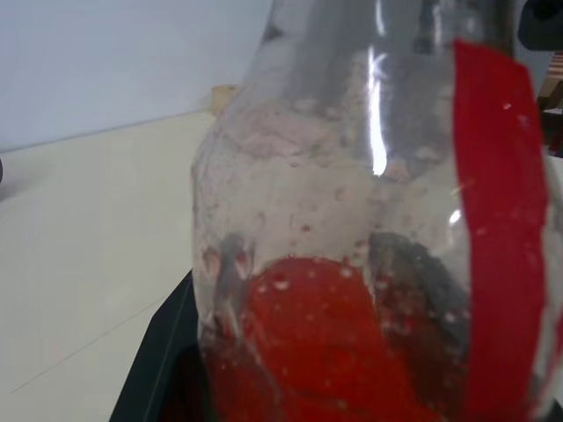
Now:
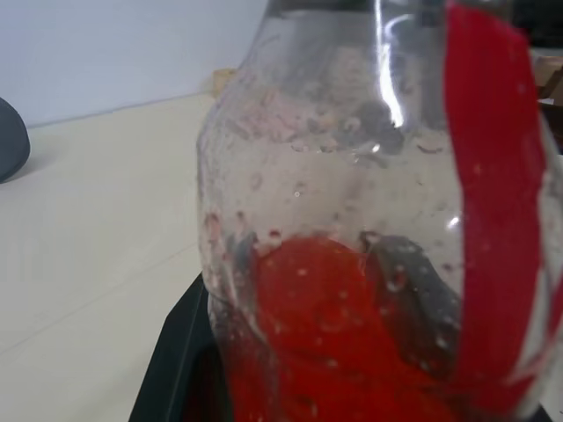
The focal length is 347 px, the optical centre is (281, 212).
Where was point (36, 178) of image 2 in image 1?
[9, 206]
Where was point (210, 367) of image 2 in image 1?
on the gripper
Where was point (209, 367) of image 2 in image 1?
on the gripper
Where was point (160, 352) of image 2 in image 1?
on the gripper
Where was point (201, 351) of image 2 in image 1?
on the gripper
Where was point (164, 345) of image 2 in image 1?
on the gripper
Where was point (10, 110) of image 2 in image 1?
out of view
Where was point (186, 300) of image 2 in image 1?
on the gripper
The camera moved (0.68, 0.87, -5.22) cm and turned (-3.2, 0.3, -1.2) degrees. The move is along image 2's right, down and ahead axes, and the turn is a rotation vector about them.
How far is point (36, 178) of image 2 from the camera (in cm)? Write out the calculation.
Match in image 1: (9, 206)
Lens distortion: too large to triangulate
Depth ≈ 39.5 cm
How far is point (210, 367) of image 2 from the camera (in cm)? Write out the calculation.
Match in image 1: it moves with the camera, so can't triangulate
Depth ≈ 6.4 cm
